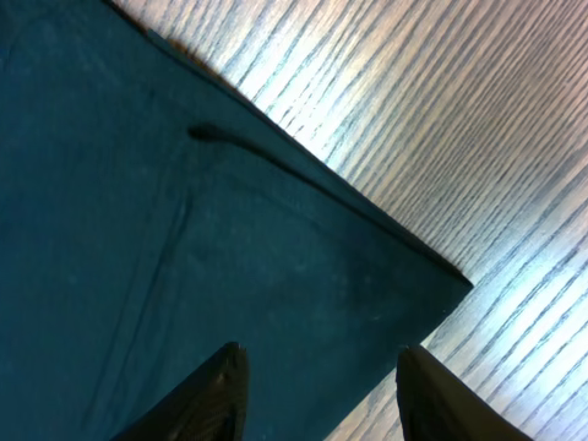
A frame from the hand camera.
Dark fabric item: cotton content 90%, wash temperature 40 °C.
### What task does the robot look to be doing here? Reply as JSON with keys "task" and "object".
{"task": "handling or folding cloth", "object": "dark teal fabric"}

### How far apart, point to point, are pixel (151, 47) and the shirt located at (337, 276)? Give it in centimeters. Format: JSON
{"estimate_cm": 14.4}

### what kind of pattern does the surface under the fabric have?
streaky wood grain

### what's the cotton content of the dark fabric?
90%

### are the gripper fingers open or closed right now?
open

